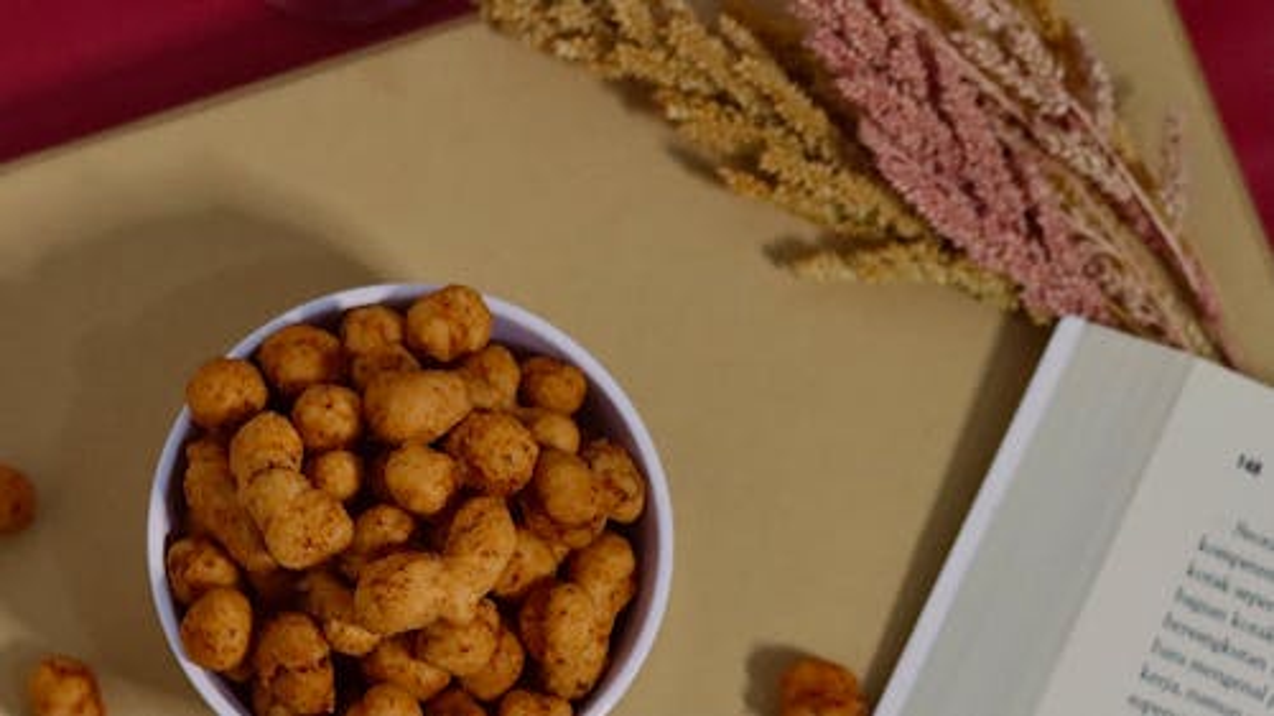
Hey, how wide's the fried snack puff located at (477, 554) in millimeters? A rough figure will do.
12
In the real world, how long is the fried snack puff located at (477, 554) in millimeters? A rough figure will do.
24
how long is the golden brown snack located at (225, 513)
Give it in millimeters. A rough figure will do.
25
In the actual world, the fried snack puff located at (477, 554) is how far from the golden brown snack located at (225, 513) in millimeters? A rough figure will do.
50
